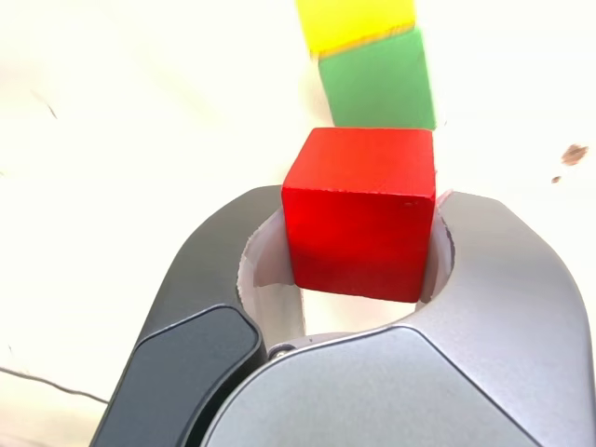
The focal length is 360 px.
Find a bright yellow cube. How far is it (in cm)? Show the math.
Pixel: (355, 18)
Edge pixels: (302, 29), (410, 29)
Span in pixels = 410 - 302 = 108 px
True span ~ 3.8 cm
Distance from the camera = focal length * true span / span in pixels = 360 * 3.8 / 108 = 12.7 cm
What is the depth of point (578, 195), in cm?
18.9
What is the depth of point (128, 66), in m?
0.195
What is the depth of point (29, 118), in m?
0.226
